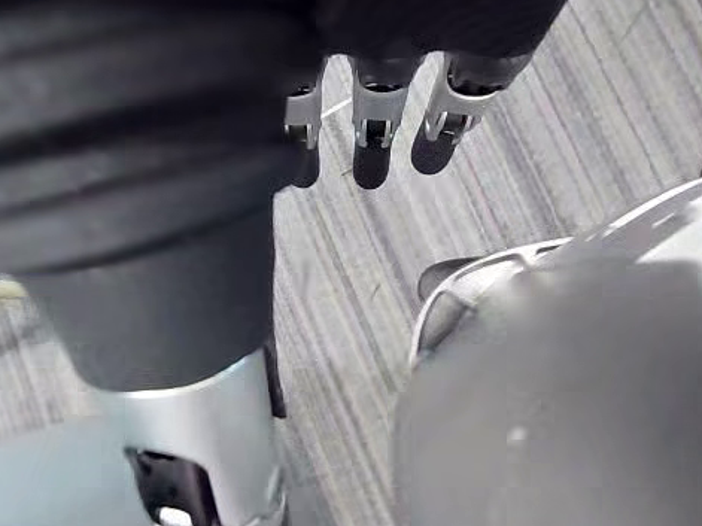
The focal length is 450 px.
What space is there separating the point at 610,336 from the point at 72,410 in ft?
2.598

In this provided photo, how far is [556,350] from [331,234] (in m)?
0.510

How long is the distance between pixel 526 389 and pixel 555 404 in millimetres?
10

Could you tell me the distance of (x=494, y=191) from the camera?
598mm

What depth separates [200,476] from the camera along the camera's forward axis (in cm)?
5.8

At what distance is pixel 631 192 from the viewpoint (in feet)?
1.863

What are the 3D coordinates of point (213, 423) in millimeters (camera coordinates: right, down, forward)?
(-18, 21, 57)

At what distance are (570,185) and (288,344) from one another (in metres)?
0.409

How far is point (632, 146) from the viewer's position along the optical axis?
57.3 centimetres

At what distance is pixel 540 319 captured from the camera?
0.145 m

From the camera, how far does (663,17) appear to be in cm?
57.9

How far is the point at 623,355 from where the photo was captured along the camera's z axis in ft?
0.377

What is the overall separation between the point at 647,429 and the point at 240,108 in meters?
0.101

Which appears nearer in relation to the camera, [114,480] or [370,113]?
[370,113]

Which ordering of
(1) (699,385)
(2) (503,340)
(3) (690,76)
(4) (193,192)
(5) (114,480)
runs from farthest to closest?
1. (3) (690,76)
2. (5) (114,480)
3. (2) (503,340)
4. (1) (699,385)
5. (4) (193,192)

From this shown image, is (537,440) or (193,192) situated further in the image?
(537,440)

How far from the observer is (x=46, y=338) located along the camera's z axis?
699 millimetres

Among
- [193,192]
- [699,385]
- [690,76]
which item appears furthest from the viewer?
[690,76]

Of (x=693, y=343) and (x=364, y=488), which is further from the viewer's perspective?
(x=364, y=488)

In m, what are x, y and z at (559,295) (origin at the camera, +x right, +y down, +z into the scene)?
(0.064, 0.010, 0.148)

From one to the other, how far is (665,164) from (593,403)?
22.16 inches

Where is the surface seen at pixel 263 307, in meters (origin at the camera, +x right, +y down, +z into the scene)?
(-0.012, 0.006, 0.060)

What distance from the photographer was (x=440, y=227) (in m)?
0.604
